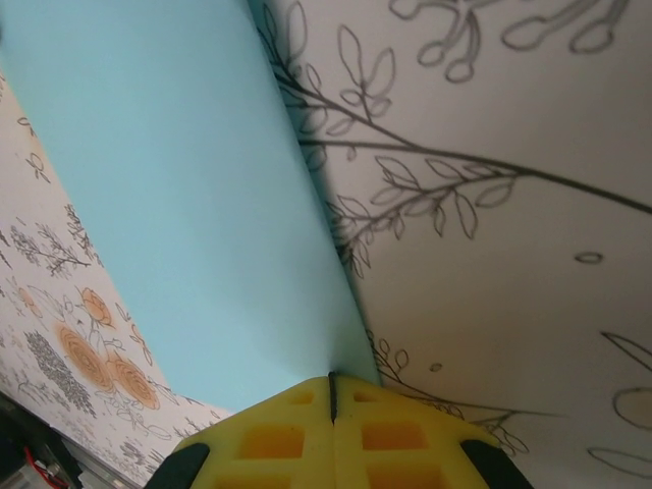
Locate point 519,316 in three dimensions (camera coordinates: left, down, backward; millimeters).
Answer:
(-29, 11, -61)

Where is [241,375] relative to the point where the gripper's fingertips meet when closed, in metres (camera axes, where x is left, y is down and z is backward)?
(0.026, 0.001, -0.018)

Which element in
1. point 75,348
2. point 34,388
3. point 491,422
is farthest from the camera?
point 34,388

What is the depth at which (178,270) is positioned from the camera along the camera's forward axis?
0.104 meters

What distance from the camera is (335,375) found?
0.088 meters

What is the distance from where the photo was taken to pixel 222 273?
3.68 inches

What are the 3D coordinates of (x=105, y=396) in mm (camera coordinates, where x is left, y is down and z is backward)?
(114, 78, -202)

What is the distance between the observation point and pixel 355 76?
0.187 feet

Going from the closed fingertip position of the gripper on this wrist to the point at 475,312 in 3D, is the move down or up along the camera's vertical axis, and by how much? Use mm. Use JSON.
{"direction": "up", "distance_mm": 25}

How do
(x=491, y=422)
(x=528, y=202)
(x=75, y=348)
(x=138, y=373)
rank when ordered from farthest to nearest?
1. (x=75, y=348)
2. (x=138, y=373)
3. (x=491, y=422)
4. (x=528, y=202)

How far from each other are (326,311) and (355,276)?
0.011 meters

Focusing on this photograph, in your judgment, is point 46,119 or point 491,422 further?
point 46,119

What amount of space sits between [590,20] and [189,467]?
0.244 feet

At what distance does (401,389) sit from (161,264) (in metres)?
0.070

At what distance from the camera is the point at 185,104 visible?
2.96 inches

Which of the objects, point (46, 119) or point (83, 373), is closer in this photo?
point (46, 119)

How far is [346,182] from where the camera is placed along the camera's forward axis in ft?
0.217

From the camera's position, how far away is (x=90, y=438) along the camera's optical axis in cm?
26.9

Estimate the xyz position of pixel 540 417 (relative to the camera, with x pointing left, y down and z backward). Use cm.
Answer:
(-3.6, 3.0, -6.8)

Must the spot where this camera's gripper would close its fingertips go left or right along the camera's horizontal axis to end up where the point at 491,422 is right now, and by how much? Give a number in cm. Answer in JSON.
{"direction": "right", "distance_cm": 2.9}

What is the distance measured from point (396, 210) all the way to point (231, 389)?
0.084 metres

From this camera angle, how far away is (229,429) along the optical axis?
0.219 feet

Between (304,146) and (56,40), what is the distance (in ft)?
0.219

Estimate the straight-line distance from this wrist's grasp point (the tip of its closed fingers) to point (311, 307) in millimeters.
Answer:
26

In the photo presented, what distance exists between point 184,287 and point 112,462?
236 millimetres

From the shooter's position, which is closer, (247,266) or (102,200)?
(247,266)

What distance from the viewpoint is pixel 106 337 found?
160 millimetres
